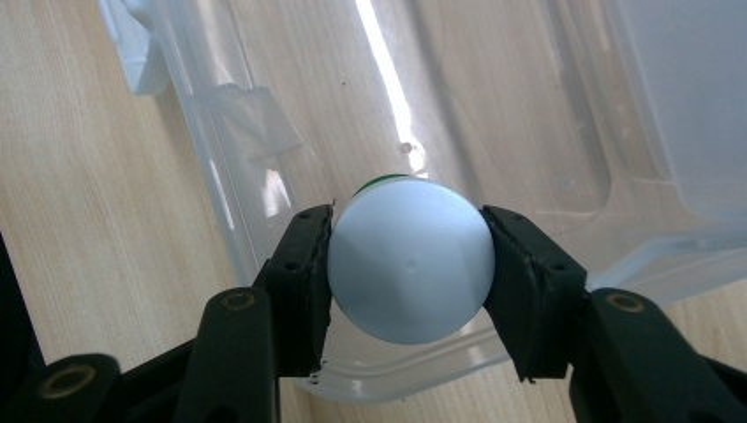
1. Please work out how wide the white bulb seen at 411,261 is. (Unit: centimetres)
around 3.8 cm
